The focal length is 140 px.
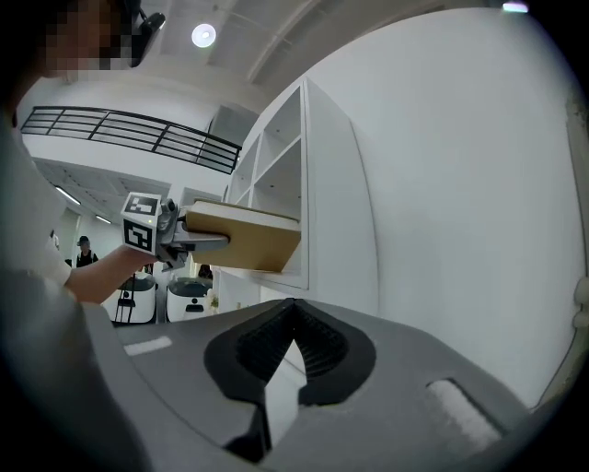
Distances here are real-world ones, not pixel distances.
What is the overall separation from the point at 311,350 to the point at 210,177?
8.588 feet

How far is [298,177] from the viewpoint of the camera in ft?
1.373

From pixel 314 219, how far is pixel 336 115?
426 millimetres

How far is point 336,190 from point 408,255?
23.1 centimetres

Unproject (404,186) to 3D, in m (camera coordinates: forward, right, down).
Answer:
(0.296, 0.283, -0.123)

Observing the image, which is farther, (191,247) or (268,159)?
(268,159)

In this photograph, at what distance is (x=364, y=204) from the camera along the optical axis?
13.15 inches

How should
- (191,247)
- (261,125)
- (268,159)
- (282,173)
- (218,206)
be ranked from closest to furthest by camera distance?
(191,247)
(218,206)
(282,173)
(268,159)
(261,125)

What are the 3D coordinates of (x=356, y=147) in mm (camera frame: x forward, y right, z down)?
(405, 208, -292)

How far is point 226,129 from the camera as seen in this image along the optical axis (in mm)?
2818

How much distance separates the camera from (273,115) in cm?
45.9

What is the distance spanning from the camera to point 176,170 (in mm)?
1666

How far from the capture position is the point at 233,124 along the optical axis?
2888 millimetres

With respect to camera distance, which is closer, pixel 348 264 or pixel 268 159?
pixel 348 264

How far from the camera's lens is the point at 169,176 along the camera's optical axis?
1.600m

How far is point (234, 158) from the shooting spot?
8.250ft

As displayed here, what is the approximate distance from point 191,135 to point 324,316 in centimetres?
348.7

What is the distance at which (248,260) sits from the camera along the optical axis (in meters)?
0.289

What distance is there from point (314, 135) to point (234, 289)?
803mm

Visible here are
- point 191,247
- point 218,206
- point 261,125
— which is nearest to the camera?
point 191,247

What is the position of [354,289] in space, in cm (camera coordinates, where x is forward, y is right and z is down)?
(23.6, 11.0, 10.3)

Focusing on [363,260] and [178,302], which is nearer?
[363,260]

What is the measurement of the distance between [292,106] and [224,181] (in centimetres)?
217.8
